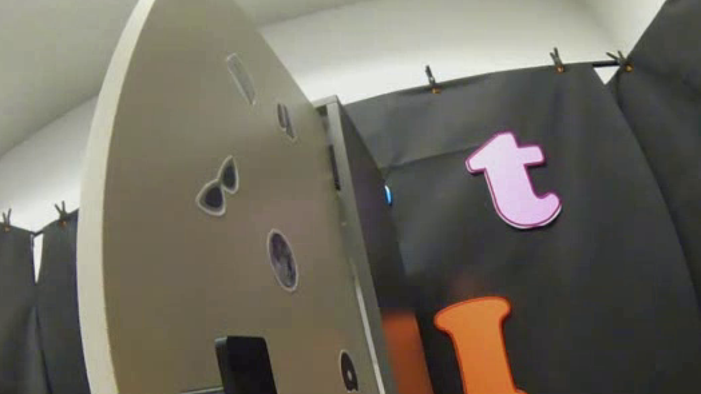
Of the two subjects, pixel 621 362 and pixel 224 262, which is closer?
pixel 224 262

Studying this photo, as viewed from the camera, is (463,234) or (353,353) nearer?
(353,353)

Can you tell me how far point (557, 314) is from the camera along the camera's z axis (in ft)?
2.088

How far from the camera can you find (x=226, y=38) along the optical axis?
286mm

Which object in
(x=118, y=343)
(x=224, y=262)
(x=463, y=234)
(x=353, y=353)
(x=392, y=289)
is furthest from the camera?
(x=463, y=234)

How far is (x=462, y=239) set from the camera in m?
0.737

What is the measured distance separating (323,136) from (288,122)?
10.5 centimetres

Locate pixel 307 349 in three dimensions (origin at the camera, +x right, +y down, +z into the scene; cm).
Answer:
(-3.0, 10.8, 25.5)

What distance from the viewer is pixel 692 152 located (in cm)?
63.7

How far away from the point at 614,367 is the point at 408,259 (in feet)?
1.406

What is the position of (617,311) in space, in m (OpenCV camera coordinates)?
(0.460, 0.204, 0.609)

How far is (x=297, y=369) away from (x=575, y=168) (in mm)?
715

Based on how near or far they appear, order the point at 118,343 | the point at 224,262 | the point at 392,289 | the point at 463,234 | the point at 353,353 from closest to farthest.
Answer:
1. the point at 118,343
2. the point at 224,262
3. the point at 353,353
4. the point at 392,289
5. the point at 463,234

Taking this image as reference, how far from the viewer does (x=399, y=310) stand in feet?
1.601

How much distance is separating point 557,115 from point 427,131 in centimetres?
27.3

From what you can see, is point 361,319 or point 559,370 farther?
point 559,370

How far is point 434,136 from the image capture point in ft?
2.780

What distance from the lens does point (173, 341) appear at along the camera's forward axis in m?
0.141

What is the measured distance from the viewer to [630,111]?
801 mm

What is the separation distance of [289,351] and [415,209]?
58.1cm

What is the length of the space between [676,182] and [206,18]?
834mm

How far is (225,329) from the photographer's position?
0.178m

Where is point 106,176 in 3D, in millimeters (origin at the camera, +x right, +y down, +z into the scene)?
(-88, -14, 138)
